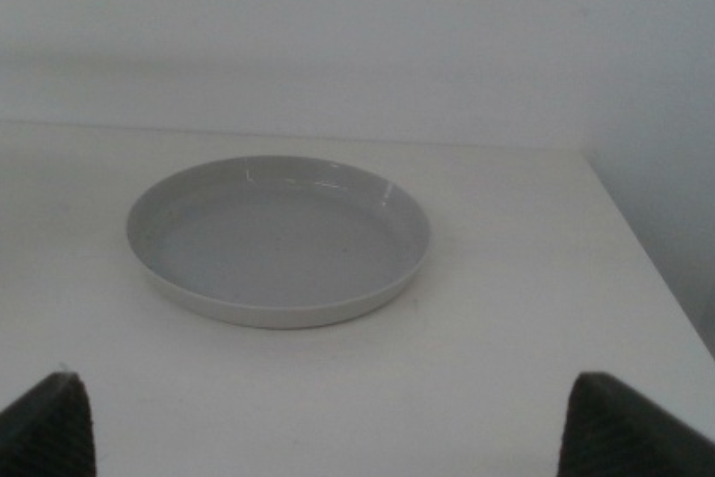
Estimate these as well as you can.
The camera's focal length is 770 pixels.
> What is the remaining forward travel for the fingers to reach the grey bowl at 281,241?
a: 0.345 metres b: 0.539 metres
a: 0.345 metres
